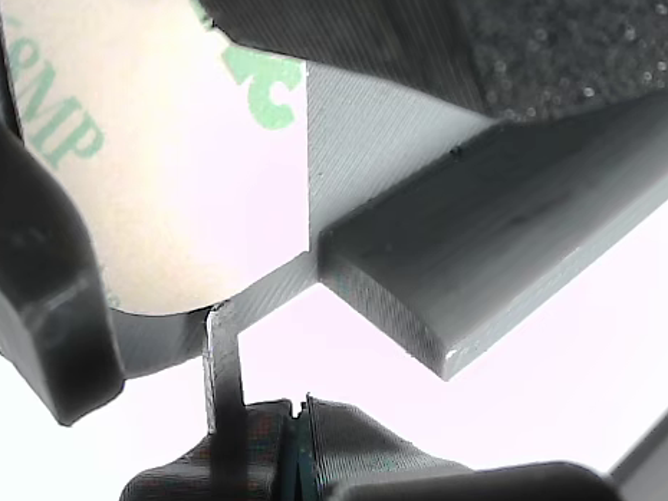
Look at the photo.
**Question:** How far is the point at (249, 208) from me, looking through this camera, in cm? Digits only.
**Answer:** 10.4

**Question:** closer to camera: the point at (190, 62) or the point at (545, 249)?
**Answer:** point at (190, 62)

**Question:** I'm trying to figure out if the point at (115, 454) or the point at (411, 125) is closer to the camera. Which?
**Answer:** point at (411, 125)

**Question:** depth of the point at (270, 197)
I need it in cm. Digits only.
**Answer:** 10.5

**Question:** What's the distance between the point at (411, 125) and the point at (292, 190), in cm? Digits only.
**Answer:** 2.0

**Question:** What is the Euclidean distance between the point at (249, 208) and the point at (545, 249), in cm? Digits only.
**Answer:** 3.8

